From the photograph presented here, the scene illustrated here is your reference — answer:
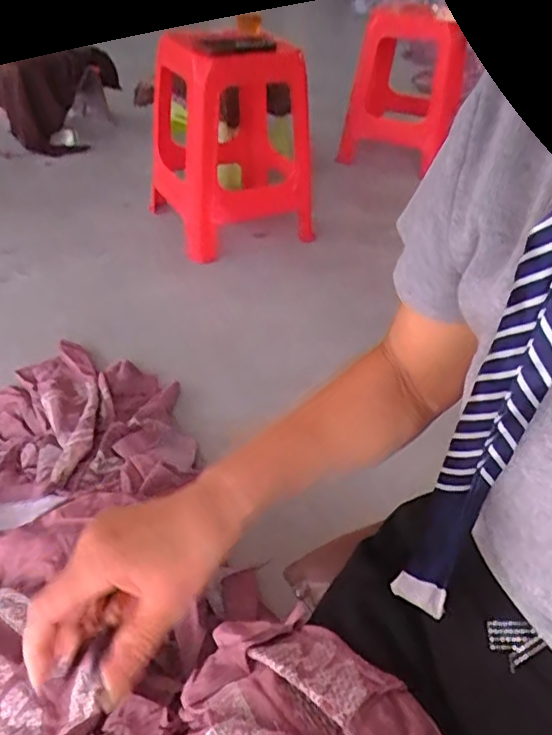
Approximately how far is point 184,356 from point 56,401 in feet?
1.031

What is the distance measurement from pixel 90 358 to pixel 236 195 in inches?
21.77

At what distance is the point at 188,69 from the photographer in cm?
119.1

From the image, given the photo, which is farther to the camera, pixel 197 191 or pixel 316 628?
pixel 197 191

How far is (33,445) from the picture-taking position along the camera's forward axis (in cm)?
83.6

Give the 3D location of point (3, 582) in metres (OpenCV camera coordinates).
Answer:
(-0.259, 0.205, 0.562)

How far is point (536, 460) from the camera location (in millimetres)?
259

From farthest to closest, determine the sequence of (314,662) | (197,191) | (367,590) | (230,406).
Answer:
(197,191)
(230,406)
(367,590)
(314,662)

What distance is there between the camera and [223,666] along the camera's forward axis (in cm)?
39.7

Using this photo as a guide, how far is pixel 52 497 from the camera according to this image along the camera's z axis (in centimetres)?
67.1

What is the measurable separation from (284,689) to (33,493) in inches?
18.09

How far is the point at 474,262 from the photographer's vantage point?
0.878 ft

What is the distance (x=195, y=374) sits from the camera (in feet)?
3.782

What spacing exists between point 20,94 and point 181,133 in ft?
2.717

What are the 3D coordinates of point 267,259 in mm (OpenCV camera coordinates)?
(-22, -277, 1507)

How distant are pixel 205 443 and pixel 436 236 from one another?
0.704m

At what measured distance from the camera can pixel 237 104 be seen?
153.8 cm

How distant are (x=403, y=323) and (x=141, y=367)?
73.2 cm

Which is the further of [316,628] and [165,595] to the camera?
[316,628]

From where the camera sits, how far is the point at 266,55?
1146 millimetres

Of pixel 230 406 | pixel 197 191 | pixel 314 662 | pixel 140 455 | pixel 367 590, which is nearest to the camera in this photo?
pixel 314 662

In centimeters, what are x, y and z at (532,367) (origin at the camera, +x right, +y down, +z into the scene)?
(10.1, 0.0, 23.2)

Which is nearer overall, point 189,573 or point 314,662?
point 189,573
